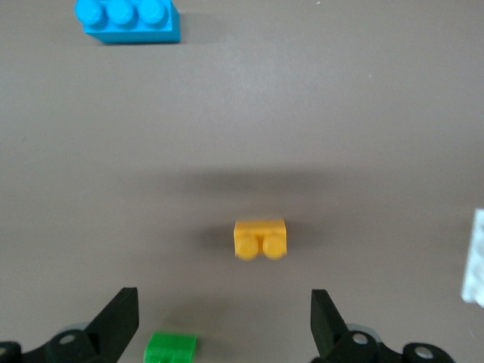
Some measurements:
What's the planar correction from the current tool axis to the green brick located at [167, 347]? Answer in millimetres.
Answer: left: 94mm and down: 176mm
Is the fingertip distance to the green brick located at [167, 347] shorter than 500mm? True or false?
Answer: true
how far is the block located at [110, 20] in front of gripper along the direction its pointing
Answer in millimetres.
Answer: ~156mm
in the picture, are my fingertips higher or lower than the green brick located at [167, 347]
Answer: higher
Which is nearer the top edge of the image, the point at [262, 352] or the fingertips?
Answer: the fingertips
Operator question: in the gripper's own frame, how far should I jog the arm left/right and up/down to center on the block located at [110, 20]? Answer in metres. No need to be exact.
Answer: left: 0.13m and up: 0.22m
